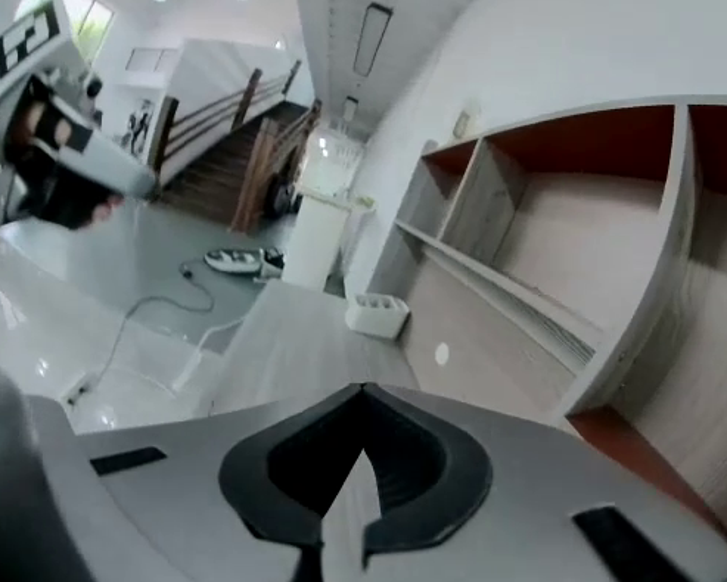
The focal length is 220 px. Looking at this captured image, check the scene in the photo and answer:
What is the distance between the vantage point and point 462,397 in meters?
0.400

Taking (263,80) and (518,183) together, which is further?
(263,80)

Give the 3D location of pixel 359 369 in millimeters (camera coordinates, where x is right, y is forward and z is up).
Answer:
(-11, 533, -192)

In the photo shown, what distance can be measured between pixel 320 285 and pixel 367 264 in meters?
0.370

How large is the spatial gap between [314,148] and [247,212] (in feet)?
8.972

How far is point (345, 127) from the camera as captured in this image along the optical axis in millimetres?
3964

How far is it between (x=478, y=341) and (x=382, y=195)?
1.354 m

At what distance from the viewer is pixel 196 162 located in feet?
8.623

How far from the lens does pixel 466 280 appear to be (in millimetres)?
468

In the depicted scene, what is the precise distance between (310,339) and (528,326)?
480mm

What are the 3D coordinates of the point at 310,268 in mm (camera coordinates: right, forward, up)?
(-351, 1439, 143)

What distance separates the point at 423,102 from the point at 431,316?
4.793 feet

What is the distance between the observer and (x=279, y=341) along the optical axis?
1.687 feet

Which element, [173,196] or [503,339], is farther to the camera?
[173,196]

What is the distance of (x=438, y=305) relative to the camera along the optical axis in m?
0.564

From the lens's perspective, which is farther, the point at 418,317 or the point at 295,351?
the point at 418,317

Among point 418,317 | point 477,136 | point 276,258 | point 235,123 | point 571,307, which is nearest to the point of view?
point 571,307

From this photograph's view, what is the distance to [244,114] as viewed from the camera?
10.288 feet

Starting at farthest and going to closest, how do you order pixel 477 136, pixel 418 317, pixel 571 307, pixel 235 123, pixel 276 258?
1. pixel 235 123
2. pixel 276 258
3. pixel 418 317
4. pixel 477 136
5. pixel 571 307

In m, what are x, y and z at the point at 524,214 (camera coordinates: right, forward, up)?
(0.308, 0.352, 0.142)

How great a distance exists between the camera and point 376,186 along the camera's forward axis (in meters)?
1.791

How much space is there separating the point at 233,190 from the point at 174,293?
2245 mm

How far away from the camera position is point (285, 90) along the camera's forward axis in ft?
11.863
